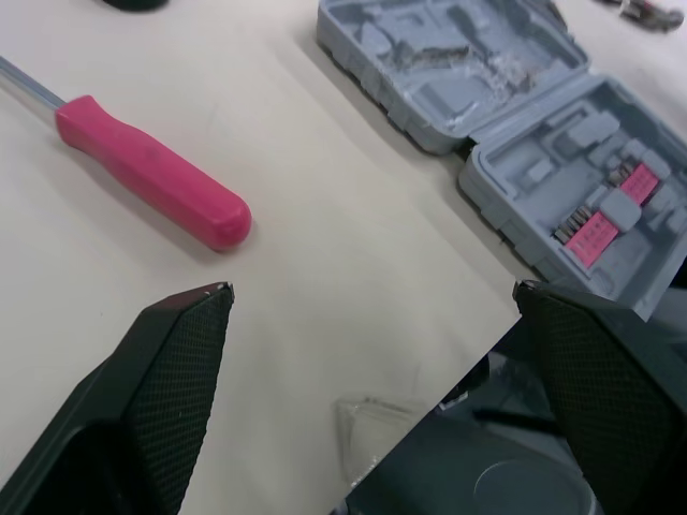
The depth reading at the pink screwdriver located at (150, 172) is 15.8 cm.
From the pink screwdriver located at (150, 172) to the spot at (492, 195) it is 15.8 cm.
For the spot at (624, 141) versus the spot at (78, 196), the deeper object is the spot at (624, 141).
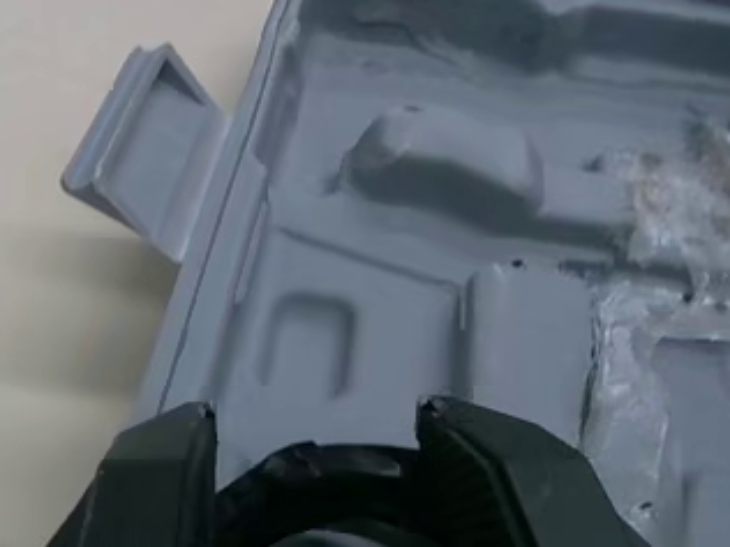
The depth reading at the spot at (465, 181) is 16.3 cm.
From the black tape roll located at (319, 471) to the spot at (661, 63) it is 14.8 cm.
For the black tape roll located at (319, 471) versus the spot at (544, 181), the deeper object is the spot at (544, 181).
